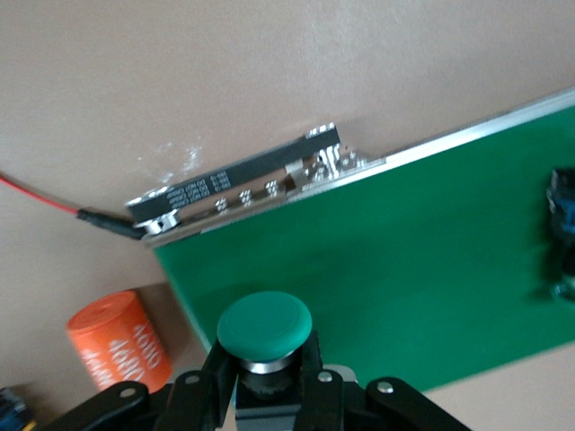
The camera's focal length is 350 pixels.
Give an estimate of the distance between the green-capped button at [264, 328] and the spot at pixel [478, 178].

Around 136 mm, point to point.

From the camera, how far is the green-capped button at [264, 328]?

Depth: 136 mm.

Tell me whether the spot at pixel [478, 178] is closer to the camera than the spot at pixel [539, 76].

yes

